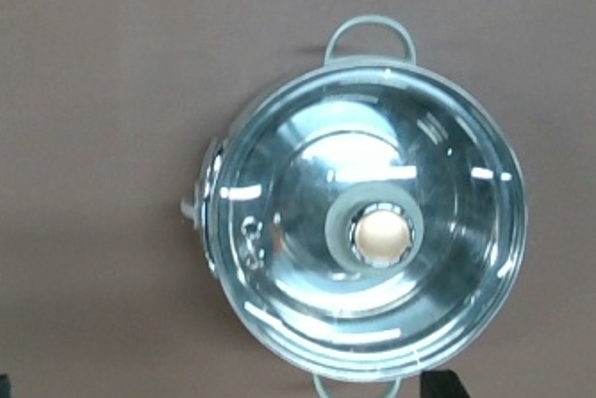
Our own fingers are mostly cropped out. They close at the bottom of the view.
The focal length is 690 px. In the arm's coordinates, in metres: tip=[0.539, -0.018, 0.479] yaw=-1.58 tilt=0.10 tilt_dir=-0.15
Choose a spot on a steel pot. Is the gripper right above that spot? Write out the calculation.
Steel pot: at (359, 215)
Where the gripper would land: (238, 199)
Gap right in the picture ~ 0.083 m
Gap up in the picture ~ -0.003 m
Picture right, in the arm's axes = (cos(yaw), sin(yaw)) = (cos(-1.58), sin(-1.58)) = (-0.009, -1.000)
Picture up, in the arm's axes = (-sin(yaw), cos(yaw)) = (1.000, -0.009)
Move = gap right * picture right + gap up * picture up = 0.083 * (-0.009, -1.000) + (-0.003) * (1.000, -0.009) = (-0.004, -0.083) m
Target = tip + move = (0.539, -0.018) + (-0.004, -0.083) = (0.535, -0.101) m
Length of the move = sqrt((-0.004)**2 + (-0.083)**2) = 0.083 m
Lined up (within 0.02 m)? 0.083 >= 0.02, so no
